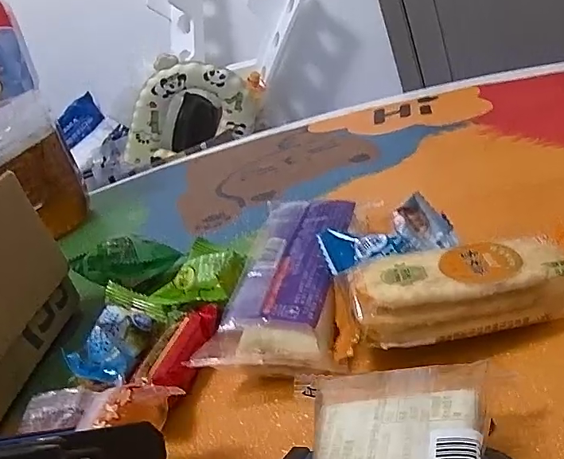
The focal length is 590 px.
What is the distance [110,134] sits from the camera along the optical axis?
185.8 cm

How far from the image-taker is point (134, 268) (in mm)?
340

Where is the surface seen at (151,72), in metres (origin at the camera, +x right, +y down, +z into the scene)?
(-0.377, -0.447, 1.623)

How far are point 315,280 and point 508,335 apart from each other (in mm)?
81

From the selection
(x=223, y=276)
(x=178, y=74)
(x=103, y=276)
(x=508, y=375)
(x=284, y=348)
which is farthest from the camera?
(x=178, y=74)

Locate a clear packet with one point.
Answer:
(397, 439)

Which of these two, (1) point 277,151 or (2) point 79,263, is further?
(1) point 277,151

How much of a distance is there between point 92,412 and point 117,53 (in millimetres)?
1939

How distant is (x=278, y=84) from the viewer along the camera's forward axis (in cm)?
193.1

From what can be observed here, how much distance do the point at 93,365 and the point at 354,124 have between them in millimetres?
301

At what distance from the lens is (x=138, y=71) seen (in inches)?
78.25

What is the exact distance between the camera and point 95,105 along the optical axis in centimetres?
206.6

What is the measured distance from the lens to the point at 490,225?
0.283 m

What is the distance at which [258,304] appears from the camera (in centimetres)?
23.4

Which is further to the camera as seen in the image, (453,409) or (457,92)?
(457,92)

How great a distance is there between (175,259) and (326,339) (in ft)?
0.536

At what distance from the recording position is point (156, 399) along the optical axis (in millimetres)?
226

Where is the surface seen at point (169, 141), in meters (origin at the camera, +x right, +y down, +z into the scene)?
(-0.339, -0.266, 1.753)
